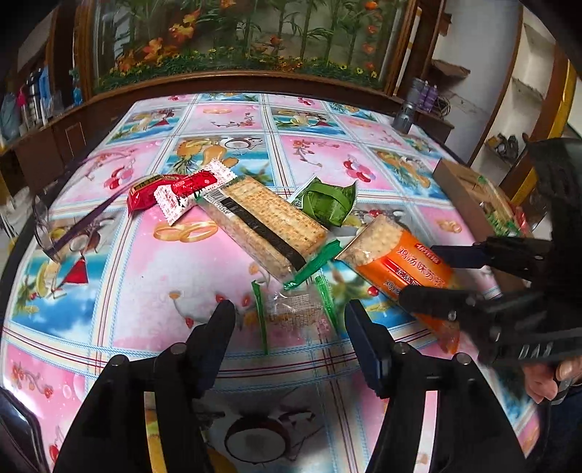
Depth-wise, the worktop near 153,269 or the spot at pixel 199,111: which comes first?

The worktop near 153,269

From where this photo was taken, how far away is the spot at pixel 396,146? Use cm.

36.8 cm

What depth would a depth sensor at the camera report for the spot at pixel 152,121? Use cm.

30.3 cm

